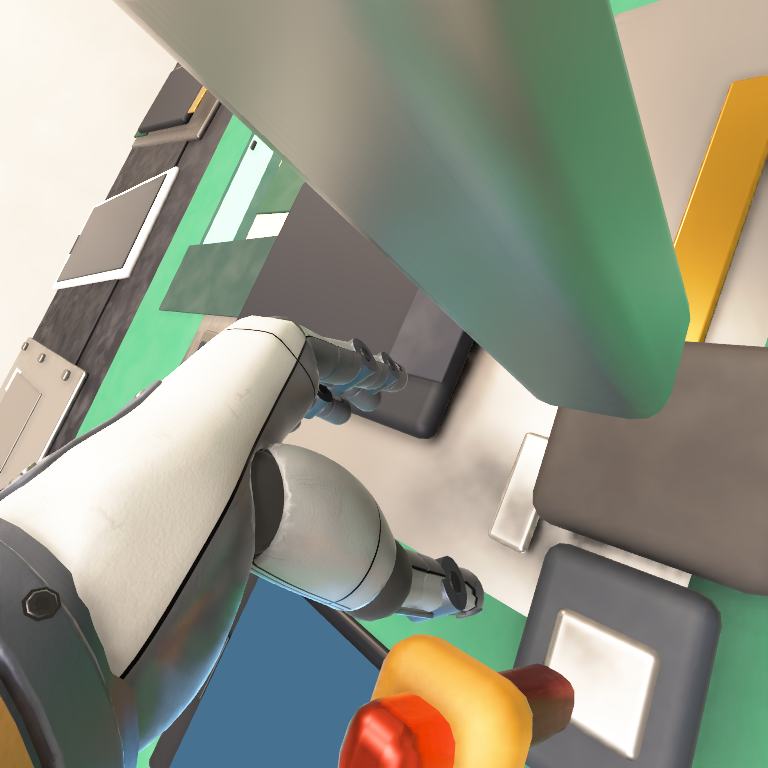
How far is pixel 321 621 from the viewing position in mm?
289

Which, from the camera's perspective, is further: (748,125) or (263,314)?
(263,314)

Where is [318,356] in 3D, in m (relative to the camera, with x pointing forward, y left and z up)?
(0.152, 0.021, 0.009)

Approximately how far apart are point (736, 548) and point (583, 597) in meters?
0.053

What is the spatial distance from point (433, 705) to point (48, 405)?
88.4 cm

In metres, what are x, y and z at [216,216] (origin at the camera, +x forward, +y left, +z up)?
(0.632, 0.224, 0.224)

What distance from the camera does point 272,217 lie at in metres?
0.533

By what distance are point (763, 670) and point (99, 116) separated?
192.5 cm

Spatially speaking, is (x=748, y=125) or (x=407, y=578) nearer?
(x=407, y=578)

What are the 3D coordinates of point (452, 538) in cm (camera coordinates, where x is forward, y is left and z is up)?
(26.4, -3.8, -8.7)

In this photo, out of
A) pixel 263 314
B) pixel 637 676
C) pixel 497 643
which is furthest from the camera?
pixel 263 314

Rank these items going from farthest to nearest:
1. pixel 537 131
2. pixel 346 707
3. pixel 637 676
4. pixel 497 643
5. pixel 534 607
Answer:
pixel 346 707, pixel 497 643, pixel 534 607, pixel 637 676, pixel 537 131

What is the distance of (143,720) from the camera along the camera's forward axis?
2.62 inches

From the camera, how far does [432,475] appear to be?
0.287 meters

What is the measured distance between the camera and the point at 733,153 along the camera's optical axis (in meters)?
0.243

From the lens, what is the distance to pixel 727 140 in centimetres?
24.7

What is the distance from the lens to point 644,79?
29.9cm

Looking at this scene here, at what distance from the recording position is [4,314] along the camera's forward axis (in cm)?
138.7

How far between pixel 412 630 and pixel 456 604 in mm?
132

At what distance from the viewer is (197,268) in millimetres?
607

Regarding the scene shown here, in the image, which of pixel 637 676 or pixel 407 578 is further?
pixel 637 676

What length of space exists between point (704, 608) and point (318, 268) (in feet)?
1.148

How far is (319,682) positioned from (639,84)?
0.417m
